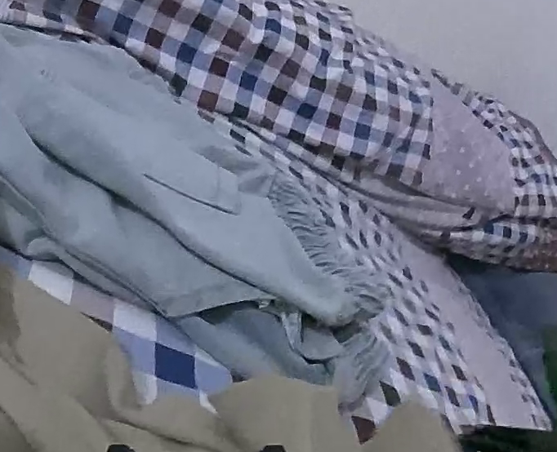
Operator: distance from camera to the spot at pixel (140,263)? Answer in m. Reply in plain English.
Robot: The distance between the lens and the spot at pixel (140,263) is 0.263 m.
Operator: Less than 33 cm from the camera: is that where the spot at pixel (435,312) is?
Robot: nope
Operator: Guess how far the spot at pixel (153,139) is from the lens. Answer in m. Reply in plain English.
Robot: Along the camera's viewing axis, the spot at pixel (153,139) is 0.336 m out.
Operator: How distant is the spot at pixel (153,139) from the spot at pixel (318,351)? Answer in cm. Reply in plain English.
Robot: The Euclidean distance from the spot at pixel (318,351) to the spot at pixel (153,139) measures 17.7 cm.
